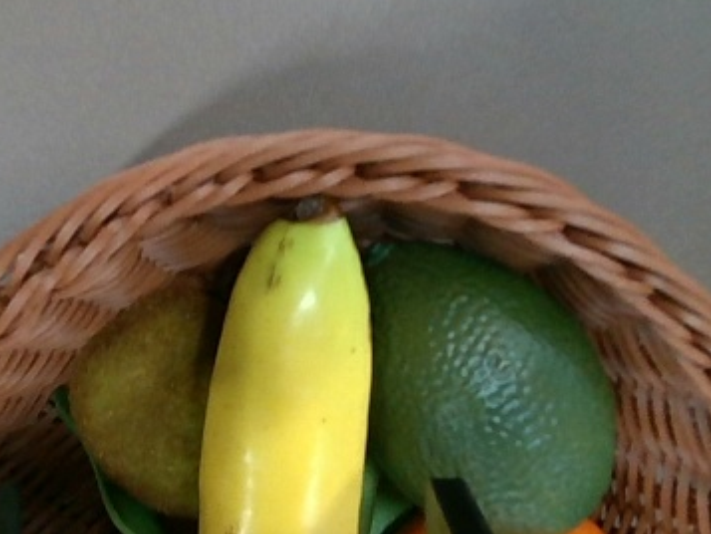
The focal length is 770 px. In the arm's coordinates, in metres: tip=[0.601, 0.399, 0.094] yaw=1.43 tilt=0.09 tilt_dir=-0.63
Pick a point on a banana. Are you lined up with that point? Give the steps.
Banana: at (291, 455)
Going straight down, the gripper lands at: (226, 479)
Gap right in the image ~ 0.014 m
Gap up in the image ~ 0.006 m
Image right, in the arm's axes = (cos(yaw), sin(yaw)) = (cos(1.43), sin(1.43)) = (0.140, 0.990)
Image up, in the arm's axes = (-sin(yaw), cos(yaw)) = (-0.990, 0.140)
Move = gap right * image right + gap up * image up = 0.014 * (0.140, 0.990) + 0.006 * (-0.990, 0.140) = (-0.004, 0.015) m
Goal = tip + move = (0.601, 0.399) + (-0.004, 0.015) = (0.597, 0.414) m
Length of the move = sqrt((-0.004)**2 + 0.015**2) = 0.016 m
Lined up (within 0.02 m)? 0.016 < 0.02, so yes
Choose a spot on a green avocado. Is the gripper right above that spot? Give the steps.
Green avocado: at (488, 379)
Going straight down, the gripper lands at: (226, 479)
Gap right in the image ~ 0.062 m
Gap up in the image ~ 0.017 m
Image right, in the arm's axes = (cos(yaw), sin(yaw)) = (cos(1.43), sin(1.43)) = (0.140, 0.990)
Image up, in the arm's axes = (-sin(yaw), cos(yaw)) = (-0.990, 0.140)
Move = gap right * image right + gap up * image up = 0.062 * (0.140, 0.990) + 0.017 * (-0.990, 0.140) = (-0.008, 0.064) m
Goal = tip + move = (0.601, 0.399) + (-0.008, 0.064) = (0.593, 0.463) m
Length of the move = sqrt((-0.008)**2 + 0.064**2) = 0.064 m
Lined up (within 0.02 m)? 0.064 >= 0.02, so no
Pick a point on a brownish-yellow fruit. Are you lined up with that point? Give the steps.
Brownish-yellow fruit: at (142, 399)
Going straight down, the gripper lands at: (226, 479)
Gap right in the image ~ -0.025 m
Gap up in the image ~ 0.006 m
Image right, in the arm's axes = (cos(yaw), sin(yaw)) = (cos(1.43), sin(1.43)) = (0.140, 0.990)
Image up, in the arm's axes = (-sin(yaw), cos(yaw)) = (-0.990, 0.140)
Move = gap right * image right + gap up * image up = -0.025 * (0.140, 0.990) + 0.006 * (-0.990, 0.140) = (-0.009, -0.024) m
Goal = tip + move = (0.601, 0.399) + (-0.009, -0.024) = (0.592, 0.375) m
Length of the move = sqrt((-0.009)**2 + (-0.024)**2) = 0.026 m
Lined up (within 0.02 m)? 0.026 >= 0.02, so no
